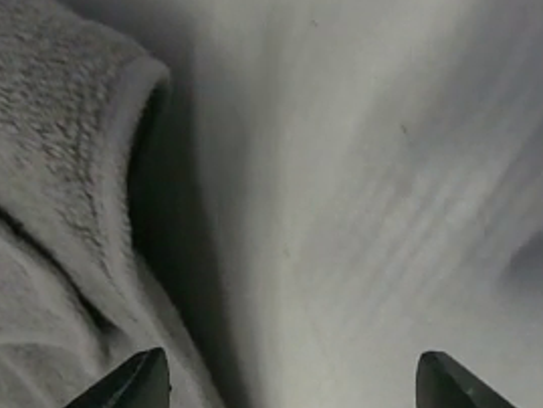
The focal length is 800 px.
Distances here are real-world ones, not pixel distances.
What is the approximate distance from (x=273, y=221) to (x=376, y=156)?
0.04 meters

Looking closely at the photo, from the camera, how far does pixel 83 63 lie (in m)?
0.15

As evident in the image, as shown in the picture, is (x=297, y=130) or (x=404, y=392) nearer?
(x=297, y=130)

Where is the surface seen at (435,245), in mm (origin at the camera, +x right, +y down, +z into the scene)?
(32, 8, 155)

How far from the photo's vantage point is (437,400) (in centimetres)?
12.5

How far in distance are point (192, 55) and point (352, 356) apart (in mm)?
78

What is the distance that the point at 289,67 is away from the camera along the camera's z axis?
155mm

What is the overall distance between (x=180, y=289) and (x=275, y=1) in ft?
0.30

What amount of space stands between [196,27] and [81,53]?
0.03 meters

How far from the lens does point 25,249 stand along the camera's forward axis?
0.20 metres

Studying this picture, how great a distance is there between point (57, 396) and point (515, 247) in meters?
0.19

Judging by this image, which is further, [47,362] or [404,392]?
[47,362]

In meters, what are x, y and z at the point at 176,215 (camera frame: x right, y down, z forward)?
(-0.023, 0.003, 0.198)

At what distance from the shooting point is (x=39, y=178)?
0.16 metres

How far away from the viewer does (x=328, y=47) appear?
14.7 centimetres

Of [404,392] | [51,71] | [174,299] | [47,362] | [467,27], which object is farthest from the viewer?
[47,362]

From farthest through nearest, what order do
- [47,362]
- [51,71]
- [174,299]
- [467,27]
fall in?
[47,362]
[174,299]
[51,71]
[467,27]

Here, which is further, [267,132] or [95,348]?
[95,348]

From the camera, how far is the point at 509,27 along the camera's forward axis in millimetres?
125

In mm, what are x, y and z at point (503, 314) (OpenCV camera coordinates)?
(46, 22, 153)

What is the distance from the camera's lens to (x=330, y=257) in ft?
0.57

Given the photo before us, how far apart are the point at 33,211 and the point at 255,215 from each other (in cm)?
4.9

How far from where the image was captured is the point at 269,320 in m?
0.20
